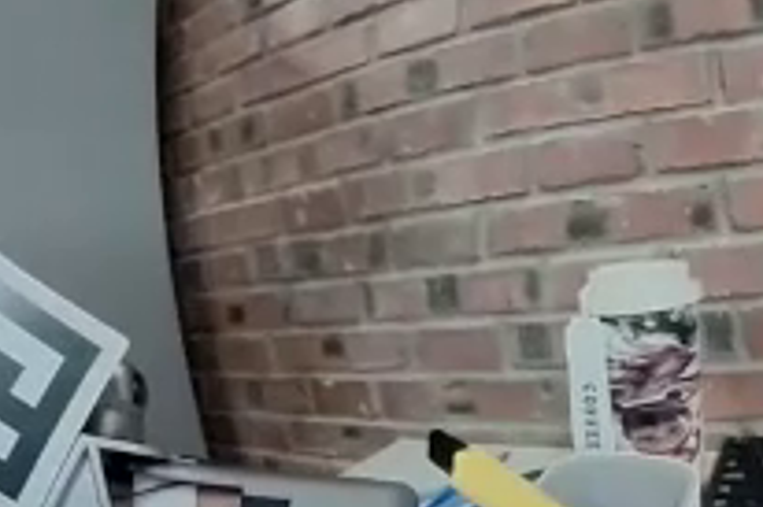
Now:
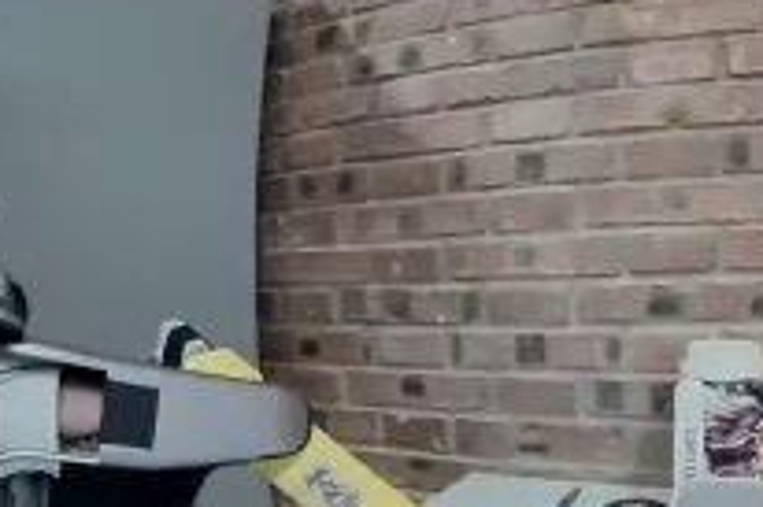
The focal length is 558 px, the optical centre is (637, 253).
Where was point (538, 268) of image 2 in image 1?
[440, 196]
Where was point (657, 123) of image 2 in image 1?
[559, 0]
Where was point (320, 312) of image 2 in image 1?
[240, 274]
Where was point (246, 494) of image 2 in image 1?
hidden
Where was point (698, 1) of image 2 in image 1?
out of view
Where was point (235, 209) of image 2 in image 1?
[134, 173]
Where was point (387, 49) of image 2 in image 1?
out of view
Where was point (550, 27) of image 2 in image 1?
out of view
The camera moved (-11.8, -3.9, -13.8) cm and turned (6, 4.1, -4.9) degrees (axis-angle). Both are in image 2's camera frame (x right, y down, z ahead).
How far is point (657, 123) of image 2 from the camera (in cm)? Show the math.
Same point in image 1: (559, 0)
Lens distortion: too large to triangulate
Depth by eye: about 66.3 cm
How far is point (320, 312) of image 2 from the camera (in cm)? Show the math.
Same point in image 1: (240, 274)
Lens distortion: too large to triangulate
Depth by eye: about 76.0 cm
